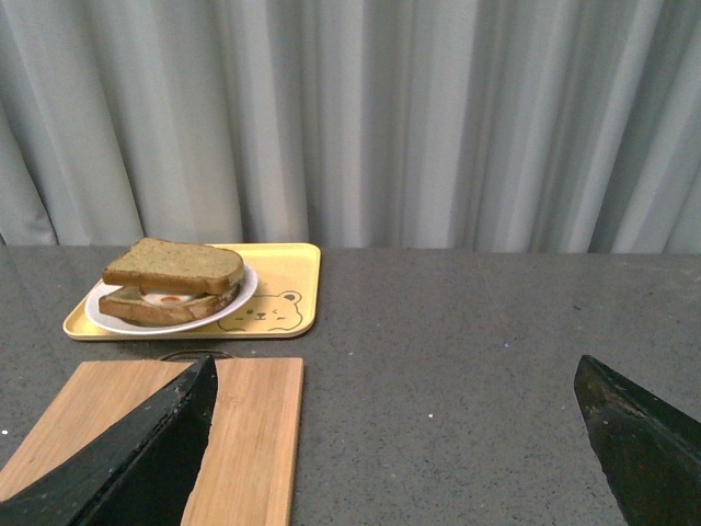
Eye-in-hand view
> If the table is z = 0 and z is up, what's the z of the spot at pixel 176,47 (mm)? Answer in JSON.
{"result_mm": 309}
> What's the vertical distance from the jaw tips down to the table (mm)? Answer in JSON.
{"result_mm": 266}
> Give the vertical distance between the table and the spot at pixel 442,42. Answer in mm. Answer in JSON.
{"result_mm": 311}
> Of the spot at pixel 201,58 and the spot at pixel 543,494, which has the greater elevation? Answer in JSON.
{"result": "spot at pixel 201,58"}
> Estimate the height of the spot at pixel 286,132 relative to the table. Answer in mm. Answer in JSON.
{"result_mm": 190}
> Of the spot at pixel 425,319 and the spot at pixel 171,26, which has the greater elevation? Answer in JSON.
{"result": "spot at pixel 171,26"}
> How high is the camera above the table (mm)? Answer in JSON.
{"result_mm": 336}
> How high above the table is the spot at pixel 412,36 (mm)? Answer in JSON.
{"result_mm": 317}
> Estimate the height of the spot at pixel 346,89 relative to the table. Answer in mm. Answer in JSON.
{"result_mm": 251}
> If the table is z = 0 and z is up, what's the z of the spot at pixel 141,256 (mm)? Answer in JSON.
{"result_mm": 89}
